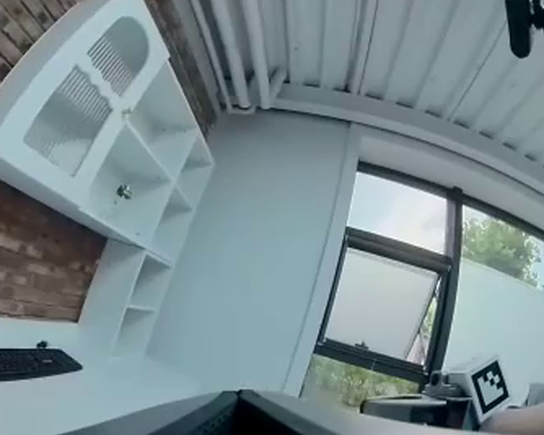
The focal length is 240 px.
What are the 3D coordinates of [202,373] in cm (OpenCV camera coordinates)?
(-40.4, 92.7, 122.5)

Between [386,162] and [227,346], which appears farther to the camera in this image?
[386,162]

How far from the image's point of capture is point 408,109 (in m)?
1.88

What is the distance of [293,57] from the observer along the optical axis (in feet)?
5.96

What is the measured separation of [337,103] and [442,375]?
2.00 m

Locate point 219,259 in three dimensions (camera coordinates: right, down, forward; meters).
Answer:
(-0.337, 0.265, 1.525)

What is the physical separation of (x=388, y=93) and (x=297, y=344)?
6.454ft

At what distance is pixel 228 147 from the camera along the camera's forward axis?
192.5 cm

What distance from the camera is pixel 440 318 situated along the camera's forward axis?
1.58m

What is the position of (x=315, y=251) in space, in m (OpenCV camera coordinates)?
(0.274, 0.210, 1.543)

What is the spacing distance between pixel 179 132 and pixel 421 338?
2.16 metres

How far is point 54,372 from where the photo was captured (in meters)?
0.47

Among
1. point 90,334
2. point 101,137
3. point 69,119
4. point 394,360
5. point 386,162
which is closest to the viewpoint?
point 69,119

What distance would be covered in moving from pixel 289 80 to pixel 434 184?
4.991 feet

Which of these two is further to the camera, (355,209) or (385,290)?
(355,209)

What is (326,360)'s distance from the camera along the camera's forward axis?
61.25 inches

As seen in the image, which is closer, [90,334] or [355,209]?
[90,334]

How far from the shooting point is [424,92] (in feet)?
5.63

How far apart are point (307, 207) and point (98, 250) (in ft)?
4.18

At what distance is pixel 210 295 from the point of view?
4.681 ft

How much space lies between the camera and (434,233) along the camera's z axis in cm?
194.7

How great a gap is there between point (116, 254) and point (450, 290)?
2.20m

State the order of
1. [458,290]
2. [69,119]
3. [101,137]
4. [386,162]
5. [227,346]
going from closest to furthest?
[69,119] → [101,137] → [227,346] → [458,290] → [386,162]
